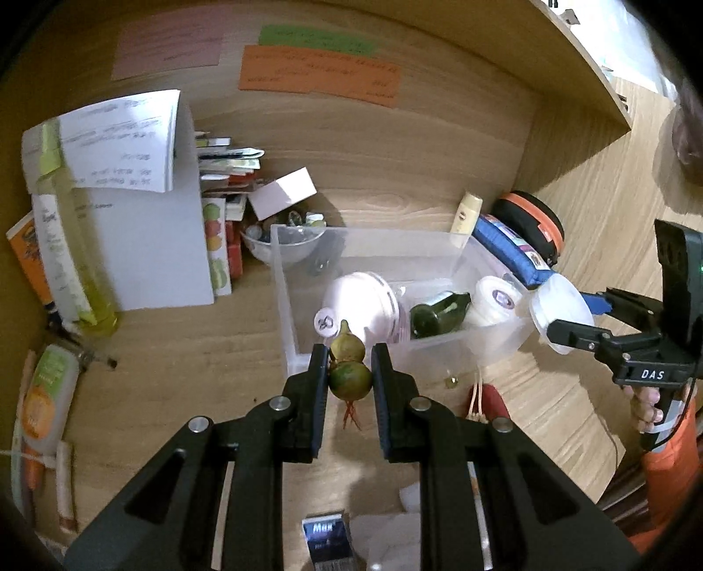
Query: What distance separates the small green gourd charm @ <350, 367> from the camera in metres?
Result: Approx. 0.106 meters
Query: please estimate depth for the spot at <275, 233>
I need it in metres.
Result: Approx. 0.243 meters
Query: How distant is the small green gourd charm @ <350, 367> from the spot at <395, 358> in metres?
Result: Approx. 0.074 meters
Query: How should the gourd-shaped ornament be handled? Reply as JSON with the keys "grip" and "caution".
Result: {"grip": "hold it gently between both jaws", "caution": "avoid squeezing hard or snagging its red strings"}
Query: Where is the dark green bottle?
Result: Inside the clear plastic bin
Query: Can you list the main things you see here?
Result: There are two grippers, a gourd-shaped ornament, a clear plastic bin with a green bottle and white items in it, papers, a bowl, other bottles, pouches and notes stuck on a wooden wall.
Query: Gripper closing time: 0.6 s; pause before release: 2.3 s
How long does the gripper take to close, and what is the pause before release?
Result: The gripper takes 0.6 s to close, and the pause before release is 2.3 s.
